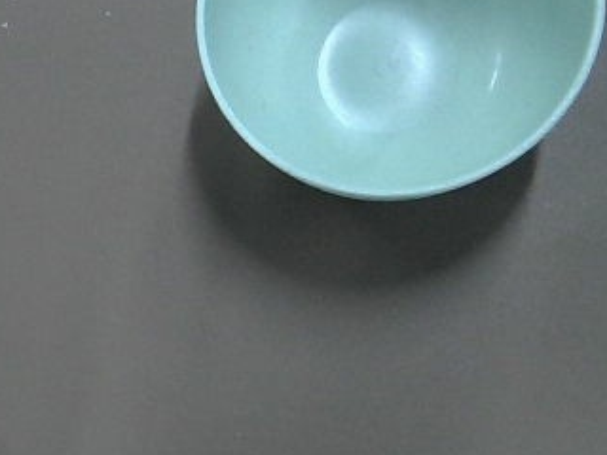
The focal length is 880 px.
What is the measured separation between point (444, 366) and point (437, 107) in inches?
3.93

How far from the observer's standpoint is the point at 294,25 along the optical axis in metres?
0.36

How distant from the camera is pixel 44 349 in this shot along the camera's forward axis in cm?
34.7

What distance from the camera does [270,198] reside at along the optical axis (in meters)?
0.35

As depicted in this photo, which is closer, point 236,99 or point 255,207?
point 236,99

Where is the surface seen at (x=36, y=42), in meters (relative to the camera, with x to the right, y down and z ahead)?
(-0.115, -0.080, 0.377)

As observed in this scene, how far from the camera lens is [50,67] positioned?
14.74 inches

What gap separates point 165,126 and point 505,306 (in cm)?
15.3

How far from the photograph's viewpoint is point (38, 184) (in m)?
0.36

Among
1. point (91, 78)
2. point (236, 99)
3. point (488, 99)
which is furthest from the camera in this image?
point (91, 78)

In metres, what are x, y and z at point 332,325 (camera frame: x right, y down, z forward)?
(0.011, 0.038, 0.342)

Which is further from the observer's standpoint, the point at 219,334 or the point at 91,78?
the point at 91,78

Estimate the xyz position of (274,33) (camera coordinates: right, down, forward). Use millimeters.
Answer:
(-12, -75, 350)

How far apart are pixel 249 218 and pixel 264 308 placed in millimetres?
37

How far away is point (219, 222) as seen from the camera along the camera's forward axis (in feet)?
1.16

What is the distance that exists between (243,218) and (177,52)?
0.255 ft

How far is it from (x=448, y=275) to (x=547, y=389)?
0.180ft

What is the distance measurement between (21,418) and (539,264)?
0.21m

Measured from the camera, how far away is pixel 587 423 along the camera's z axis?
12.94 inches

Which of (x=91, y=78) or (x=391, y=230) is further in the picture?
(x=91, y=78)

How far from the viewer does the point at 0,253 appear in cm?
35.7

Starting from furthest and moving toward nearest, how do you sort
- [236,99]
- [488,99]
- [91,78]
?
[91,78] > [488,99] > [236,99]

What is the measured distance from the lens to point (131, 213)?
1.173 feet
